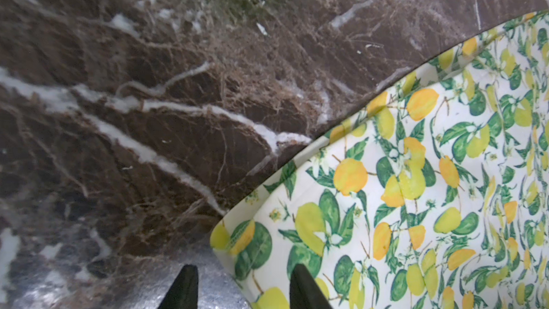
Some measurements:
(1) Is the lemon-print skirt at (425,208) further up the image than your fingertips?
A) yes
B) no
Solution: A
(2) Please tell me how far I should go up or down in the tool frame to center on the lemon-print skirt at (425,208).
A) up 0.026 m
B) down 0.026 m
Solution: B
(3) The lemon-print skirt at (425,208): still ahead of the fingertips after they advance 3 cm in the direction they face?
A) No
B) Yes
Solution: B
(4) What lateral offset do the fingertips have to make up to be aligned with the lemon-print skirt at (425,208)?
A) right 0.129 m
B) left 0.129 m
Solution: A
